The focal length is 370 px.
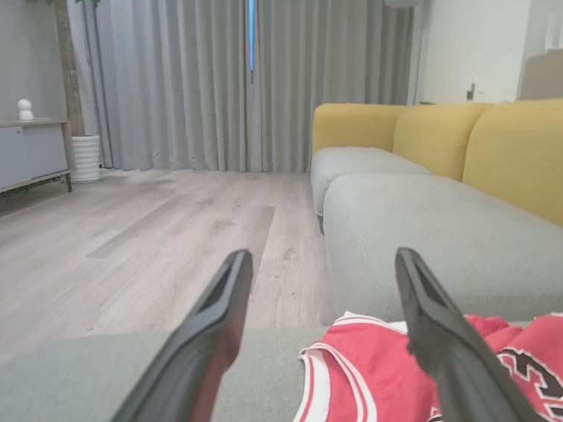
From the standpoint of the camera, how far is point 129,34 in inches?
134.71

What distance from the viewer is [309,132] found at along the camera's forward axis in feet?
11.672

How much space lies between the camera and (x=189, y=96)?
354.0 cm

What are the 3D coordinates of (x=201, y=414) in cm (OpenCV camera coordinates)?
(-1.5, 3.8, 6.7)

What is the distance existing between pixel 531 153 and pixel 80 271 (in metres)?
1.626

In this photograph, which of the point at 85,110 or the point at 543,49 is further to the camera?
the point at 85,110

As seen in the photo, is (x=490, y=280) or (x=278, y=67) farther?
(x=278, y=67)

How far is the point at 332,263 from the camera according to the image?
3.413 feet

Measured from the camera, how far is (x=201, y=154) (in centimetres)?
365.7

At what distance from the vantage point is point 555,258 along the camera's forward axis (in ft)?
2.011

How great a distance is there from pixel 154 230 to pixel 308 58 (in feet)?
7.520

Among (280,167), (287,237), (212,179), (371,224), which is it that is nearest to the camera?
(371,224)

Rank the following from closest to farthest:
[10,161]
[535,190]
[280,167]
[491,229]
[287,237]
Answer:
1. [491,229]
2. [535,190]
3. [287,237]
4. [10,161]
5. [280,167]

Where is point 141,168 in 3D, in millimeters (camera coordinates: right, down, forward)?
(-1328, -399, 3691)

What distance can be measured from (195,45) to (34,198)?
1873 mm

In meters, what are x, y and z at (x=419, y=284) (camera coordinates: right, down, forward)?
(0.035, 0.019, 0.088)

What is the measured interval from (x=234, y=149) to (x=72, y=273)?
7.833 feet

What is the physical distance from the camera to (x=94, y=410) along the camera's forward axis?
0.976ft

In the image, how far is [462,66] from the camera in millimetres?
2241

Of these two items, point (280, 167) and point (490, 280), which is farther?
point (280, 167)

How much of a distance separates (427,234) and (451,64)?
2.146 m

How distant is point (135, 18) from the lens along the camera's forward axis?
11.126 ft

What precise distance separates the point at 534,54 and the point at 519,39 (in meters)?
0.104
